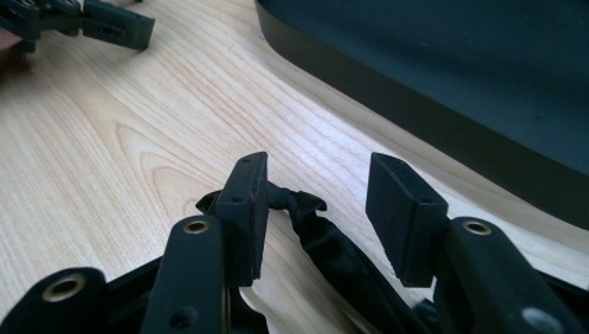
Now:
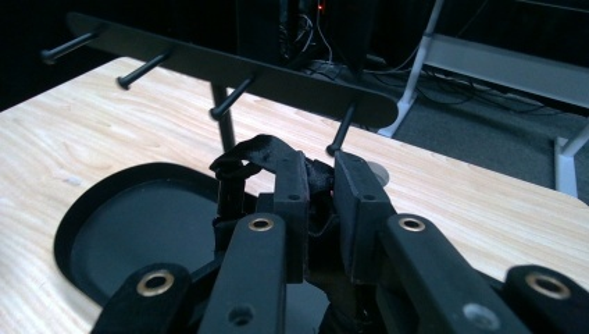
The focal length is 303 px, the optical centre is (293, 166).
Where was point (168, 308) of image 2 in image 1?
on the gripper
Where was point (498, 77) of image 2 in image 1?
out of view
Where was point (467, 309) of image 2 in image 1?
on the gripper
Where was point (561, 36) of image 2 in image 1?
out of view
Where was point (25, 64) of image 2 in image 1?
out of view
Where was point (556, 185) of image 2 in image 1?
out of view
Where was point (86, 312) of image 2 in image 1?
[294, 81]
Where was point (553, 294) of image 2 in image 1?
on the gripper
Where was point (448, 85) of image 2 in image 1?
out of view
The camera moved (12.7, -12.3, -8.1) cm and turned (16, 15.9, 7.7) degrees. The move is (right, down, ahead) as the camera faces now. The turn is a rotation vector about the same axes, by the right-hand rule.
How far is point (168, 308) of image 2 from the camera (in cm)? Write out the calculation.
Match in image 1: it moves with the camera, so can't triangulate
Depth by eye ≈ 5.2 cm
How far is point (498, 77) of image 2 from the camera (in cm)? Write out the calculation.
Match in image 1: out of view, so can't triangulate
Depth by eye ≈ 135.8 cm
